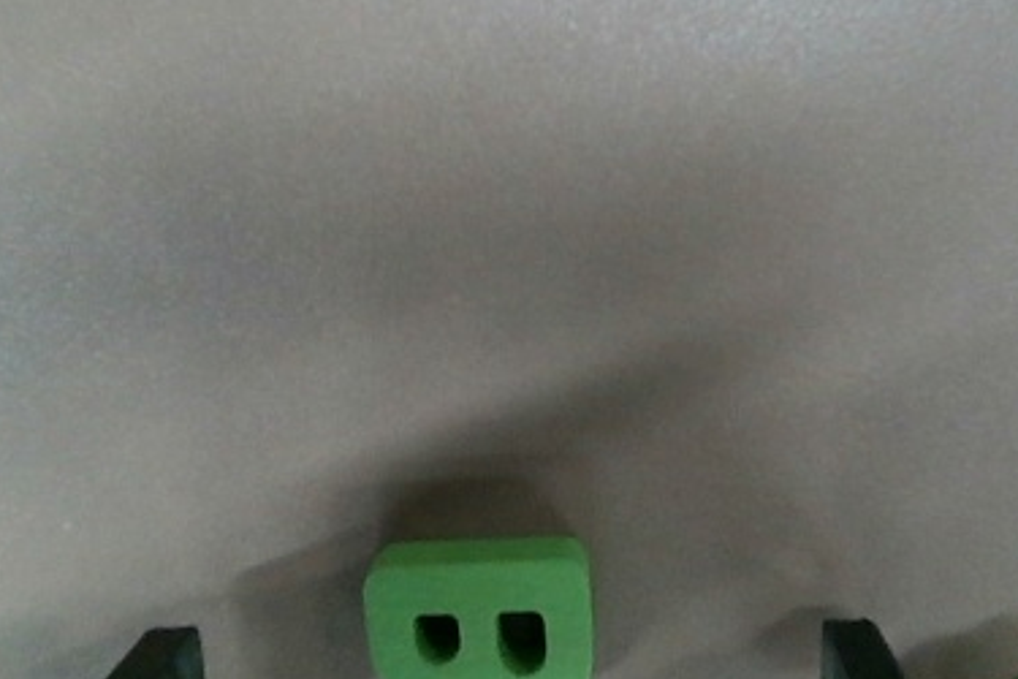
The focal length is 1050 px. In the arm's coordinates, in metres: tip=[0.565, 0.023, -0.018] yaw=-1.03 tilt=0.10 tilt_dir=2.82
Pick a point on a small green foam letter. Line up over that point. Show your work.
Small green foam letter: at (484, 620)
Spot straight below the gripper: (514, 642)
Error right in the image ~ -0.001 m
Error up in the image ~ 0.014 m
Image right, in the arm's axes = (cos(yaw), sin(yaw)) = (cos(-1.03), sin(-1.03)) = (0.515, -0.857)
Image up, in the arm's axes = (-sin(yaw), cos(yaw)) = (0.857, 0.515)
Move = error right * image right + error up * image up = -0.001 * (0.515, -0.857) + 0.014 * (0.857, 0.515) = (0.011, 0.008) m
Target = tip + move = (0.565, 0.023) + (0.011, 0.008) = (0.576, 0.031) m
Distance to move = sqrt(0.011**2 + 0.008**2) = 0.014 m
Lined up to begin with (within 0.02 m)? 0.014 < 0.02, so yes
